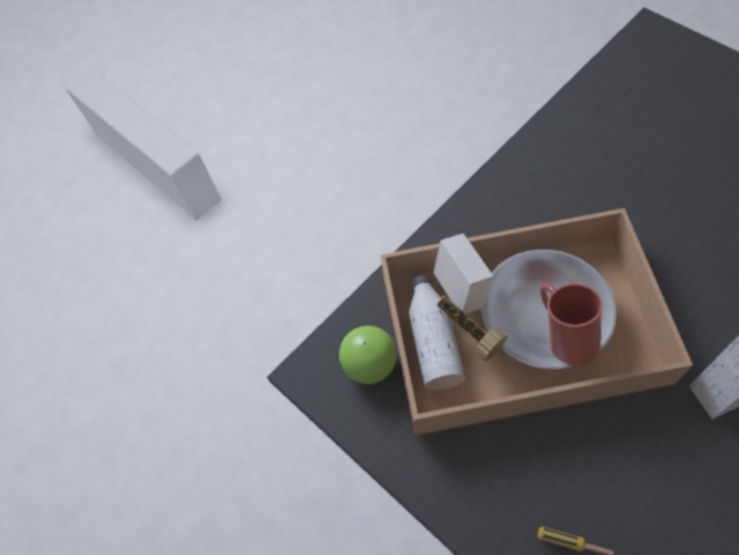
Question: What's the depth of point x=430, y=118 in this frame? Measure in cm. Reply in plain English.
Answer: The scene depth at point x=430, y=118 is 235.0 centimeters.

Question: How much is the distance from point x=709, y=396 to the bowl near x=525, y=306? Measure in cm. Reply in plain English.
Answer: The vector from point x=709, y=396 to the bowl near x=525, y=306 has a length of 27.9 centimeters.

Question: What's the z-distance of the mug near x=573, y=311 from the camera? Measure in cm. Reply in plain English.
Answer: The mug near x=573, y=311 has a depth from the camera of 92.1 centimeters.

